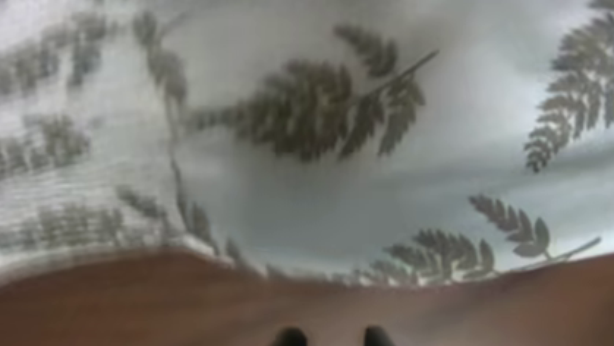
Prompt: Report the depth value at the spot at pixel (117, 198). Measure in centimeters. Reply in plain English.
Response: Measured from the camera, the spot at pixel (117, 198) is 19.1 centimeters away.

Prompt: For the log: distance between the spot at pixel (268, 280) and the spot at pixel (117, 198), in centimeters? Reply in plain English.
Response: Measured in 3D, the distance from the spot at pixel (268, 280) to the spot at pixel (117, 198) is 6.8 centimeters.

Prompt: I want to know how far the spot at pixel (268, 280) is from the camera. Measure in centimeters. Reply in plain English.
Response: Relative to the camera, the spot at pixel (268, 280) sits at a depth of 18.5 centimeters.

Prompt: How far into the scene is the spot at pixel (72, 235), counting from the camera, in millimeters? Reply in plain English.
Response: The spot at pixel (72, 235) sits 193 millimeters from the camera.

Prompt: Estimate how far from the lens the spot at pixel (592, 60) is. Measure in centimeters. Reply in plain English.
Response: From the viewpoint of this photo, the spot at pixel (592, 60) is 17.1 centimeters away.

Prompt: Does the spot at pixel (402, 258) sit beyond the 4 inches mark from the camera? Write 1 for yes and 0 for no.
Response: 1

